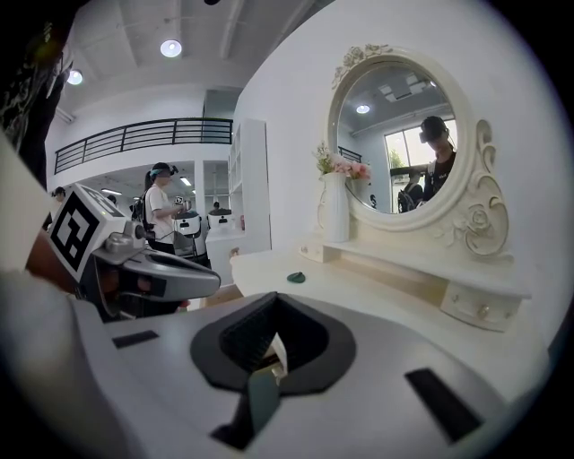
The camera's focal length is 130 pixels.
Query: Depth comparison between the point at 349,156 and the point at 284,212: which is farther? Use a full sentence.
Result: From the camera's viewpoint, the farther of the point at 349,156 and the point at 284,212 is the point at 284,212.
Query: Between the point at 317,205 and the point at 261,209, which is nearer the lens? Use a full sentence.
Result: Comparing how far the point at 261,209 and the point at 317,205 are from the camera, the nearer is the point at 317,205.
Query: Find the depth of the point at 272,170. Use a full sentence.
Result: The distance from the camera to the point at 272,170 is 44.8 inches.
Query: The point at 243,135 is how far from the camera? Tell me briefly.
Result: The point at 243,135 is at a depth of 42.7 inches.
Query: what depth is the point at 234,238 at
Use a full sentence.
Result: Seen from the camera, the point at 234,238 lies at a depth of 46.0 inches.
